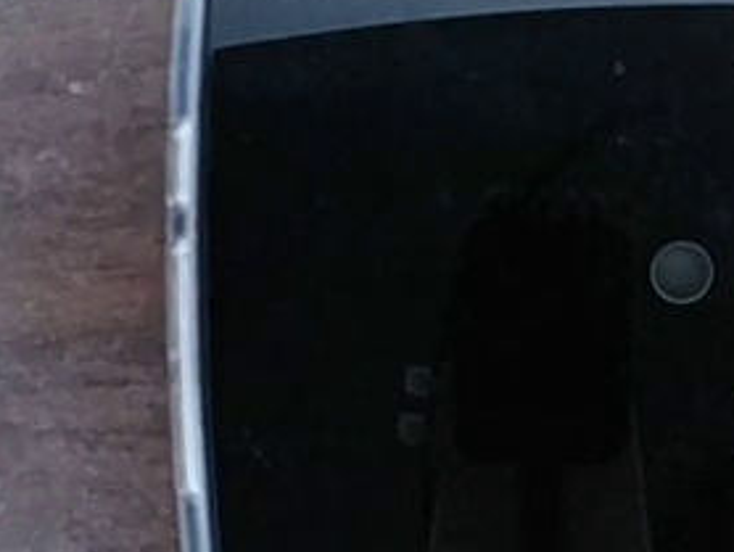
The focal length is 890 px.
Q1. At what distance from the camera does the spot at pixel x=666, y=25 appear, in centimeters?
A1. 8.2 cm

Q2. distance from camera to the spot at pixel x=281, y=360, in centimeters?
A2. 8.9 cm

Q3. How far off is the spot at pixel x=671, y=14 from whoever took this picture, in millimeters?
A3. 82 mm

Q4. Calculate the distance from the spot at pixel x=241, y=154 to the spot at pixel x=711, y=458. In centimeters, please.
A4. 5.6 cm

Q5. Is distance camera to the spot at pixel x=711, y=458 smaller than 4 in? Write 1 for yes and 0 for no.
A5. 1

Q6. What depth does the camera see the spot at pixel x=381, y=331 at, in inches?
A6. 3.4 in

